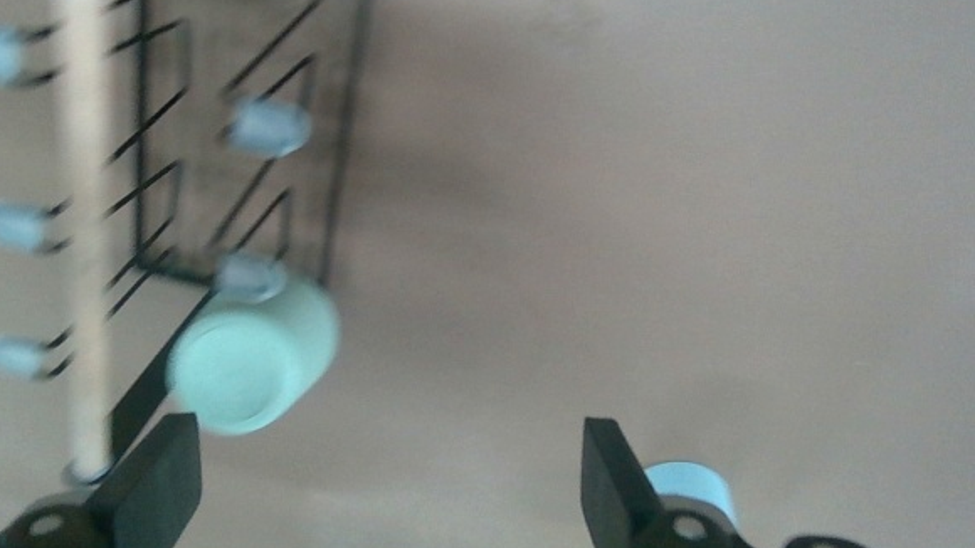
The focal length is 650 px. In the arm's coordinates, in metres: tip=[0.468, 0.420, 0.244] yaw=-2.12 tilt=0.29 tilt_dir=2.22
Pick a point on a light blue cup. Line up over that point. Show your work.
Light blue cup: pixel (698, 490)
Where the gripper would land: (463, 141)
Offset right in the image ≈ 0.172 m
Offset up in the image ≈ -0.252 m
Image right, in the arm's axes = (cos(yaw), sin(yaw)) = (cos(-2.12), sin(-2.12)) = (-0.522, -0.853)
Image up, in the arm's axes = (-sin(yaw), cos(yaw)) = (0.853, -0.522)
Move = offset right × image right + offset up × image up = 0.172 × (-0.522, -0.853) + (-0.252) × (0.853, -0.522) = (-0.305, -0.015) m
Target = tip + move = (0.468, 0.420) + (-0.305, -0.015) = (0.163, 0.405) m
Distance to move = √((-0.305)² + (-0.015)²) = 0.305 m
Lined up already (within 0.02 m)? 0.305 ≥ 0.02, so no
